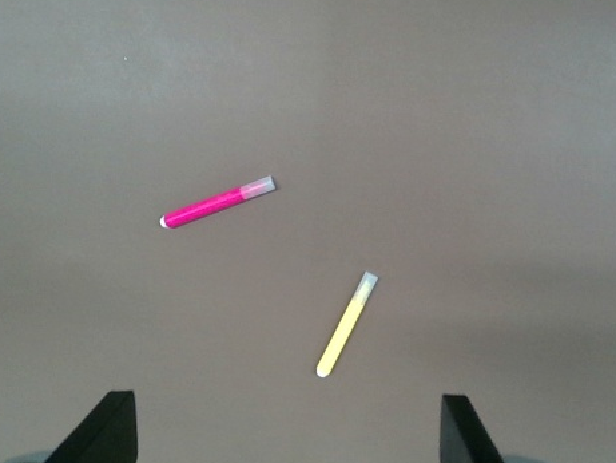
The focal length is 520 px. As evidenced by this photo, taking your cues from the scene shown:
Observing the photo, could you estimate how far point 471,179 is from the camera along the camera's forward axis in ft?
1.788

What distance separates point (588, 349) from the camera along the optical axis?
567 mm

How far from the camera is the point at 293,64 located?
0.540m

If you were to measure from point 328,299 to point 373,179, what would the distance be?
0.143 m

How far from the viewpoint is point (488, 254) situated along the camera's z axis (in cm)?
55.8

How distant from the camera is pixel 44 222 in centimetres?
59.7

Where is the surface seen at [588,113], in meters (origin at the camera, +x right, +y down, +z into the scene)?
(0.293, -0.123, 0.522)

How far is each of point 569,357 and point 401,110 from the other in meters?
0.335

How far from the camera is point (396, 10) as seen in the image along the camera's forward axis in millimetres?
521

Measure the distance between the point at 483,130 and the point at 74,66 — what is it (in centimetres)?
44.4

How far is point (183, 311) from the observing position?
0.602 meters

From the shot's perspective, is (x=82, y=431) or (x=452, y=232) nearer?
(x=82, y=431)

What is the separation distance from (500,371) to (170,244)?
0.400 m

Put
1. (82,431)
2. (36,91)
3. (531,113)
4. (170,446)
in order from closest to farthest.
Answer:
(82,431) < (531,113) < (36,91) < (170,446)

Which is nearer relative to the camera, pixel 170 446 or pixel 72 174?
pixel 72 174

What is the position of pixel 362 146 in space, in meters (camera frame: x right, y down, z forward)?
(0.059, -0.091, 0.549)

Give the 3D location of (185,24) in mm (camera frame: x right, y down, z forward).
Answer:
(-129, -218, 543)

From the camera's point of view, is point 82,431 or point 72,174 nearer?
point 82,431

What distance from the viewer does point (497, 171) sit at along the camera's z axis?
54.1 centimetres

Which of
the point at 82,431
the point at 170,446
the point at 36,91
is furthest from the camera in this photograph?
the point at 170,446

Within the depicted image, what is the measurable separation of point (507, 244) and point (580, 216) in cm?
8.3

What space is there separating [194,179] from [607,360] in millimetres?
503

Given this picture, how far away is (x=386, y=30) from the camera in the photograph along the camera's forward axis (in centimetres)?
52.5
